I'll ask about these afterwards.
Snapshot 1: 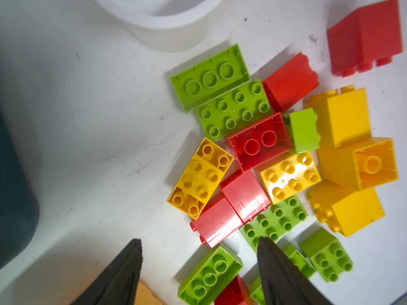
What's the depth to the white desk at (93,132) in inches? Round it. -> In camera coordinates, the white desk at (93,132) has a depth of 6 in.
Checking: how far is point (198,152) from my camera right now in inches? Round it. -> Measured from the camera, point (198,152) is 6 in away.
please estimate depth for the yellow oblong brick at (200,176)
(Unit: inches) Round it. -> The camera is separated from the yellow oblong brick at (200,176) by 6 in.
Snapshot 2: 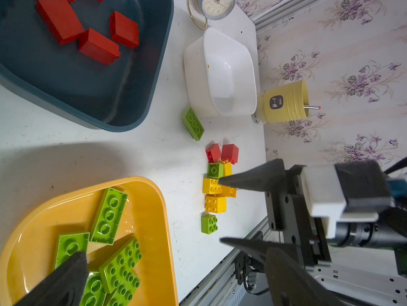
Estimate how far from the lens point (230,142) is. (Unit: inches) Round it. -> The camera is separated from point (230,142) by 21 in.
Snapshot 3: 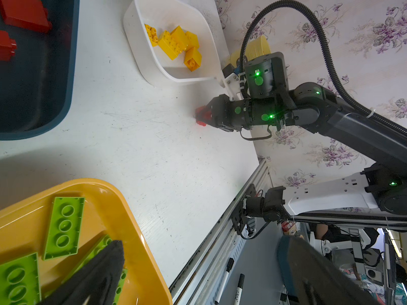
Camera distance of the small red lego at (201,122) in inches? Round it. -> In this image, the depth of the small red lego at (201,122) is roughly 18 in.
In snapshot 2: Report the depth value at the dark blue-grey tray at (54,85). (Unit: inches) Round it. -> From where the picture was taken, the dark blue-grey tray at (54,85) is about 8 in away.
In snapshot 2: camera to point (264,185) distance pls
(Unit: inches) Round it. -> Relative to the camera, point (264,185) sits at a depth of 10 in.
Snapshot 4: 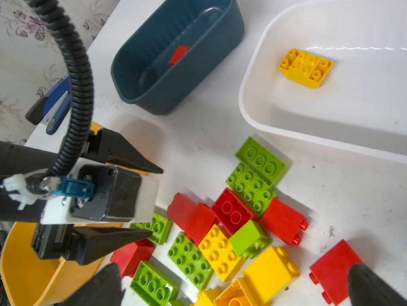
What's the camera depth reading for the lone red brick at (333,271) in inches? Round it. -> Measured from the camera, the lone red brick at (333,271) is 7 in away.
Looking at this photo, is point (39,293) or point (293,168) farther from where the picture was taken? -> When point (39,293) and point (293,168) are compared by camera distance, the farther is point (39,293).
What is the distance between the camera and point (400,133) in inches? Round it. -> The depth at point (400,133) is 8 in.
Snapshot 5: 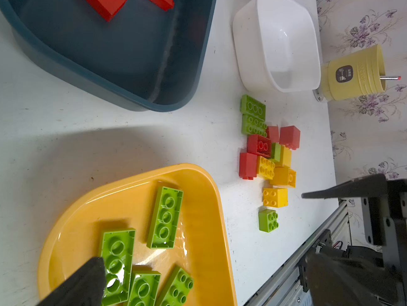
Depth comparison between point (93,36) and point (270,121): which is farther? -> Ranking point (93,36) and point (270,121) by depth, the farther comes out as point (270,121).
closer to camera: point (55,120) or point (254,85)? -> Measured from the camera, the closer of point (55,120) and point (254,85) is point (55,120).
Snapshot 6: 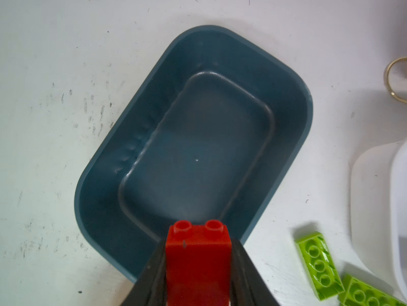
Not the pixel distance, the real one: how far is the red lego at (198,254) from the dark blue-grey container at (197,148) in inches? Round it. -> The vector from the red lego at (198,254) to the dark blue-grey container at (197,148) has a length of 6 in.
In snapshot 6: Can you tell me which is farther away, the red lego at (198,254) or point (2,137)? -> Between the red lego at (198,254) and point (2,137), the object deeper in the scene is point (2,137).
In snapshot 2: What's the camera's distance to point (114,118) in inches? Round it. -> Looking through the camera, point (114,118) is about 10 in away.
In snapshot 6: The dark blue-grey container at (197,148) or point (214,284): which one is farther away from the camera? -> Between the dark blue-grey container at (197,148) and point (214,284), the greater distance from the camera belongs to the dark blue-grey container at (197,148).
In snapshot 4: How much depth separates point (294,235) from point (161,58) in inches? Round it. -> The camera's distance to point (161,58) is greater than its distance to point (294,235) by 10 in.
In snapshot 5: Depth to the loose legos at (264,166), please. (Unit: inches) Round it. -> The distance between the camera and the loose legos at (264,166) comes out to 15 in.
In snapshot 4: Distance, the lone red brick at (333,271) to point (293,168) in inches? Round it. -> In the real scene, the lone red brick at (333,271) and point (293,168) are separated by 4 in, point to point.
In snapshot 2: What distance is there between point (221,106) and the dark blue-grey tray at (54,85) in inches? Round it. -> Point (221,106) and the dark blue-grey tray at (54,85) are 15 in apart.
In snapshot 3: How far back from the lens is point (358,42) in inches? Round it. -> The camera sees point (358,42) at a depth of 22 in.
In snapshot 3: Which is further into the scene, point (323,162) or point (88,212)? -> Seen from the camera, of point (323,162) and point (88,212) the further one is point (323,162).
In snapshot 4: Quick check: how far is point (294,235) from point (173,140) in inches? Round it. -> Between point (294,235) and point (173,140), the distance is 9 in.
